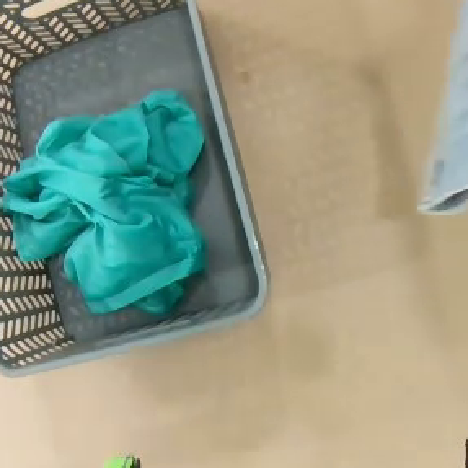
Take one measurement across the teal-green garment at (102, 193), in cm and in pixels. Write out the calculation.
Physical span ≈ 16.0 cm
Edges: (101, 117), (104, 313)
Apparent span = √((104 - 101)² + (313 - 117)²) = 196 px
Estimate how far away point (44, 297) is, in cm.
51.5
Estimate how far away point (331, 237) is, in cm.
51.4
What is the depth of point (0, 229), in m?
0.465
